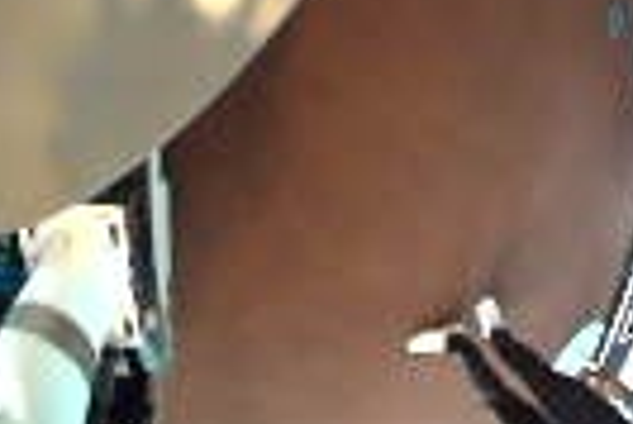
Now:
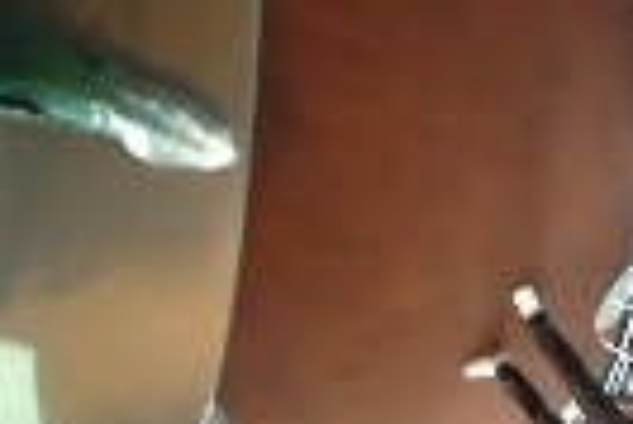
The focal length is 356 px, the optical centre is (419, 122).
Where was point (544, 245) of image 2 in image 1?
[515, 267]
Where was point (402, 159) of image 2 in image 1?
[396, 137]
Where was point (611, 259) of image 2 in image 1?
[579, 299]
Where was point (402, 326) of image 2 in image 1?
[363, 305]
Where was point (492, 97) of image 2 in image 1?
[485, 106]
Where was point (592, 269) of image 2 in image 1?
[558, 306]
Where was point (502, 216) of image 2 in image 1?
[477, 222]
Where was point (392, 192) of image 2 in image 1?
[382, 165]
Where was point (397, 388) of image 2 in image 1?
[345, 374]
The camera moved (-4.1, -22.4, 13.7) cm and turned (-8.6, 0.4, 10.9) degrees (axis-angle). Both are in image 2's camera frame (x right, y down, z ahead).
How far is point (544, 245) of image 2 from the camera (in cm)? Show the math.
Match in image 1: (515, 267)
Lens distortion: too large to triangulate
Depth by eye ~ 157.4 cm
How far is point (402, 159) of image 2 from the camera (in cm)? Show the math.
Match in image 1: (396, 137)
Lens distortion: small
Without the rotation = (396, 137) rotated by (8.6, -0.4, -10.9) degrees = (392, 88)
Disparity in y = 88 - 159 = -71 px
Pixels from centre = 88 - 122 = -34 px
Depth = (focal length * move down - pixels from centre * move ahead) / disparity = (356 * (-22.4) - (-34) * 13.7) / (-71) = (-7974.4 - (-465.8)) / (-71) = -7508.6 / (-71) = 105.8 cm
